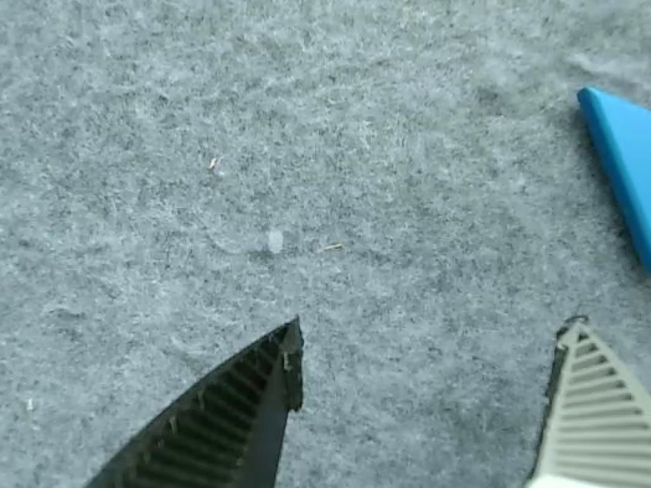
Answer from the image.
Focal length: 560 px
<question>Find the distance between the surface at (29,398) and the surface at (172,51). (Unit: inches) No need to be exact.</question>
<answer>4</answer>
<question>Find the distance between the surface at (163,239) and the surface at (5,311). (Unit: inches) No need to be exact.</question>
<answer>2</answer>
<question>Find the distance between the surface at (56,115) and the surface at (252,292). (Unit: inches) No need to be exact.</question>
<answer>3</answer>
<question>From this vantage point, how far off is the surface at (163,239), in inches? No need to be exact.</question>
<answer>6</answer>
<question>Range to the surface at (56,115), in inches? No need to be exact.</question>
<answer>6</answer>
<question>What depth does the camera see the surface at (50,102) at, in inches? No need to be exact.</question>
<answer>6</answer>
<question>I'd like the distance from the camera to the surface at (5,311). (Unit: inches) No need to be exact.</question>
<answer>6</answer>
